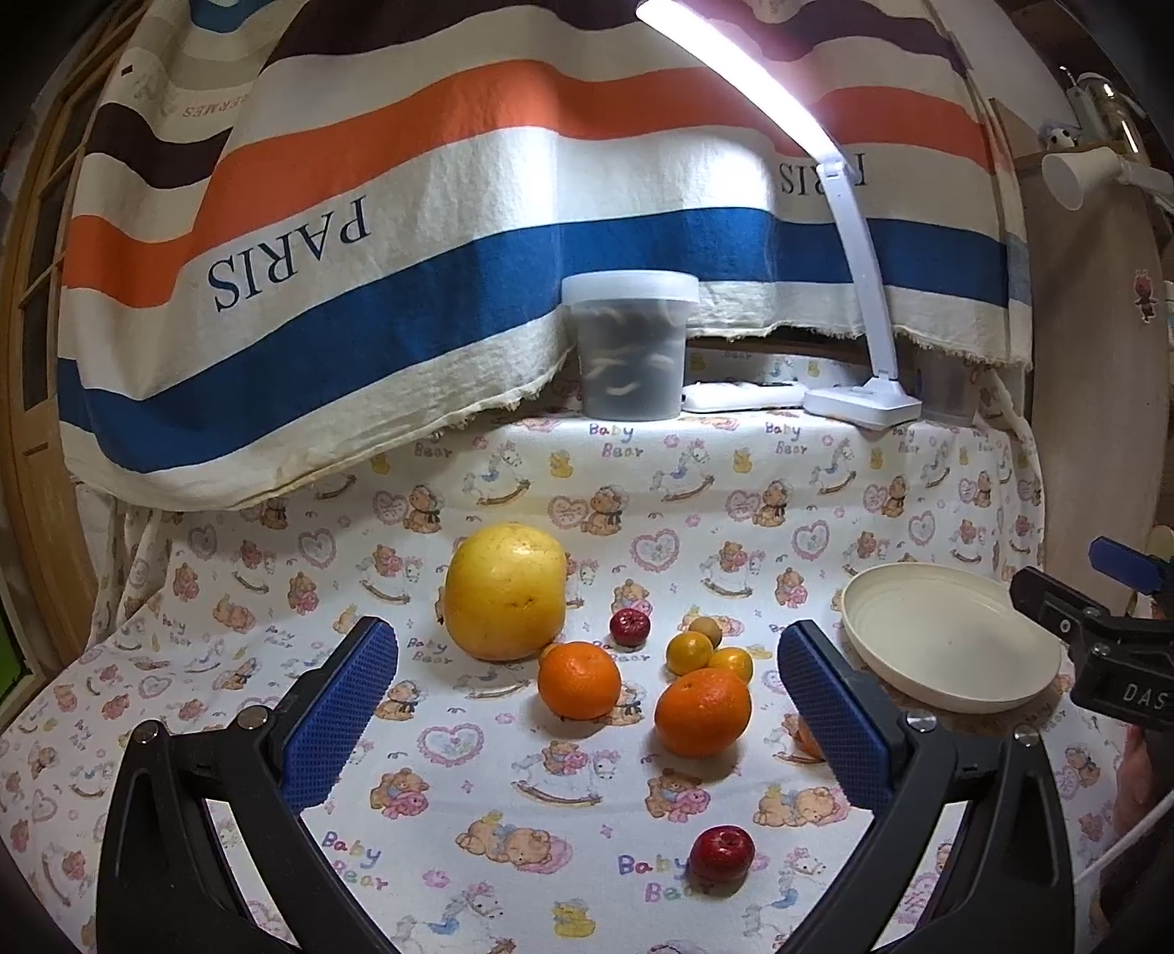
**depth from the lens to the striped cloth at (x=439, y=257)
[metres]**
0.245 m

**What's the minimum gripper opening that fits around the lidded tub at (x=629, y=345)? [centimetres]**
8.1 cm

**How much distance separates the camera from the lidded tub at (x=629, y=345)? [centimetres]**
30.2 cm

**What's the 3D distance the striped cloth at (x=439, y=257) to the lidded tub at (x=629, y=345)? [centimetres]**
14.2 cm

